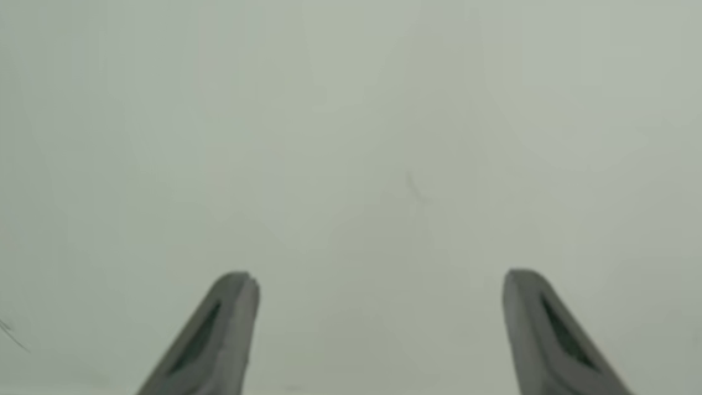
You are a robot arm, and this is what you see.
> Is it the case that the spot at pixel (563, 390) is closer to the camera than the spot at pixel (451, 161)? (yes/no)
yes
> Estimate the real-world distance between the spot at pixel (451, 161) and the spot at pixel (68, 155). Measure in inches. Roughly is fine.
16 in
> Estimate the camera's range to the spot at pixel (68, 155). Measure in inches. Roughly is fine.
25 in
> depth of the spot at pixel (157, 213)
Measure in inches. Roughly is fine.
26 in
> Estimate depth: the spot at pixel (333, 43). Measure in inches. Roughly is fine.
23 in
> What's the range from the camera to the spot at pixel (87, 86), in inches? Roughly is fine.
24 in
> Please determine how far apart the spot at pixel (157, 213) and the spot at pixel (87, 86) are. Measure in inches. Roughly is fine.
6 in
